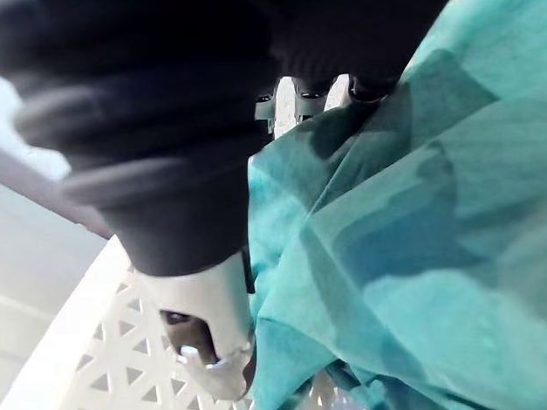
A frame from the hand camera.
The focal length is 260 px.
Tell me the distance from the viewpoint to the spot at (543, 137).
0.076 metres, roughly.
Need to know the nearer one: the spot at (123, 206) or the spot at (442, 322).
The spot at (123, 206) is the nearer one.
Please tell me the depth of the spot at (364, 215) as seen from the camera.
Around 0.092 metres.
